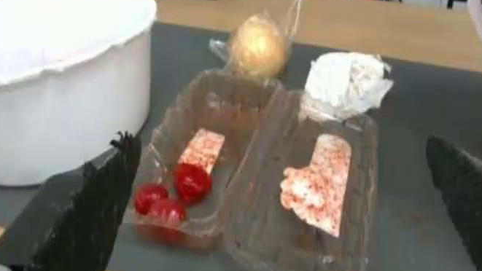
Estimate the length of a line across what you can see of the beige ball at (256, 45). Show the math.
Actual size ≈ 7.8 cm
Opposite edges: (229, 44), (288, 47)
Size in pixels = √((288 - 229)² + (47 - 44)²) = 59 px
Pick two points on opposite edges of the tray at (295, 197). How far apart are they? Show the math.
Actual size ≈ 12.8 cm
Opposite edges: (230, 189), (374, 208)
Size in pixels = √((374 - 230)² + (208 - 189)²) = 145 px
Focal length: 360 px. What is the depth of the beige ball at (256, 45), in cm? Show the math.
Depth = focal length × actual size / size in pixels = 360 × 7.8 / 59 = 47.6 cm
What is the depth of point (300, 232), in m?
0.297
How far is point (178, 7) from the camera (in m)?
0.714
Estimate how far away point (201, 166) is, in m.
0.337
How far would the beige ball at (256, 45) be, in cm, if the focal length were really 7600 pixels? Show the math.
Depth = focal length × actual size / size in pixels = 7600 × 7.8 / 59 = 1004.7 cm
